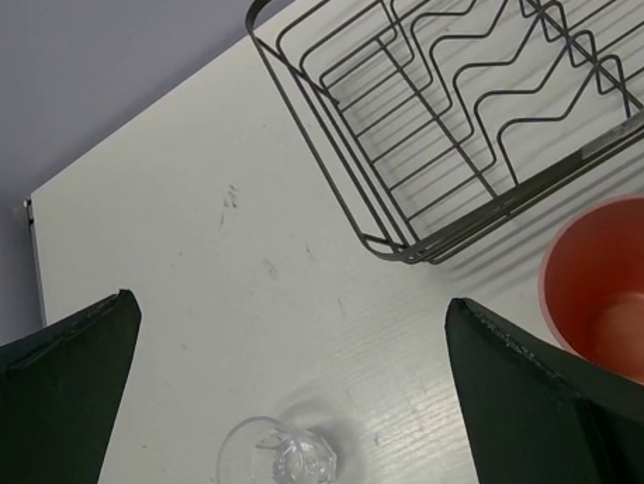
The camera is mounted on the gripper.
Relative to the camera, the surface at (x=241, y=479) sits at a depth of 40.5 cm.
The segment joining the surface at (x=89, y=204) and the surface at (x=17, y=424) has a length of 55.7 cm.
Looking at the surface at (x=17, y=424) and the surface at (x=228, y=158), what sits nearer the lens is the surface at (x=17, y=424).
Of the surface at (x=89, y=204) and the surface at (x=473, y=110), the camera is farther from the surface at (x=89, y=204).
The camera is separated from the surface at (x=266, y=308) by 46.3 cm.
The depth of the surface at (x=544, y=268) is 25.9 cm.
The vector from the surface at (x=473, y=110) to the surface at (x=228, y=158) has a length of 23.3 cm.
